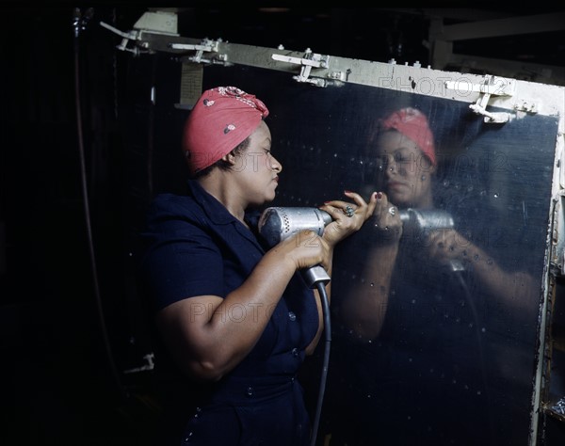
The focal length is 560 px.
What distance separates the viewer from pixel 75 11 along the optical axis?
109 inches

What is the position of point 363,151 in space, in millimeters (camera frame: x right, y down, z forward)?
(232, -208, 1613)

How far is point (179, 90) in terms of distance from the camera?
91.9 inches

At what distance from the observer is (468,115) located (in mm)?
1352

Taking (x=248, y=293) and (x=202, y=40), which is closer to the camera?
(x=248, y=293)

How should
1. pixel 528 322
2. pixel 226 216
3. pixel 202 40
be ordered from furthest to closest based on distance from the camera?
pixel 202 40 → pixel 226 216 → pixel 528 322

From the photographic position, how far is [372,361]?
5.52 feet

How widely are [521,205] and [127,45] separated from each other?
210 cm

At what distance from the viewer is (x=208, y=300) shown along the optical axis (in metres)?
1.35

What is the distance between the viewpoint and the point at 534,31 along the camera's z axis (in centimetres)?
258

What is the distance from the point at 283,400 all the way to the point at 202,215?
1.95 ft

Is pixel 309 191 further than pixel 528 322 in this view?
Yes

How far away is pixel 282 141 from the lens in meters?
1.89

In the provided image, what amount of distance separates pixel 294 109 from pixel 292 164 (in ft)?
0.59

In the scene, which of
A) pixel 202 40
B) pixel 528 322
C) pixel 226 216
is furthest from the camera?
pixel 202 40

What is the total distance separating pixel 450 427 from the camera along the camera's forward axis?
1481 mm

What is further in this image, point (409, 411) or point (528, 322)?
point (409, 411)

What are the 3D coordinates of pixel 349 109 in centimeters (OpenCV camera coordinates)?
(20, -33, 163)

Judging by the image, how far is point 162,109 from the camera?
8.16 ft

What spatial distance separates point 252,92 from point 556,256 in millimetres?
1131

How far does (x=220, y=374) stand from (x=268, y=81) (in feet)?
3.22

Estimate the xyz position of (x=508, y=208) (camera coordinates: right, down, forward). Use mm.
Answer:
(528, -34, 1303)

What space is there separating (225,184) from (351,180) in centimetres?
37
